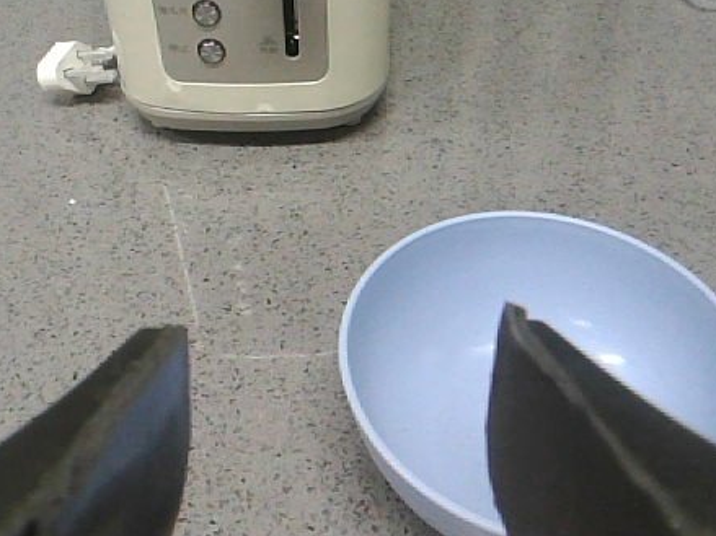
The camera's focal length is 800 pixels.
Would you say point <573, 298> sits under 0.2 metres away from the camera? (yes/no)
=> no
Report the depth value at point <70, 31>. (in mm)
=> 525 millimetres
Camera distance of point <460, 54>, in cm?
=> 50.4 centimetres
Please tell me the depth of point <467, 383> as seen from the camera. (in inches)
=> 12.4 inches
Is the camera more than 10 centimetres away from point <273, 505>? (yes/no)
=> yes
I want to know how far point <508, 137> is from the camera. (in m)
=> 0.440 metres
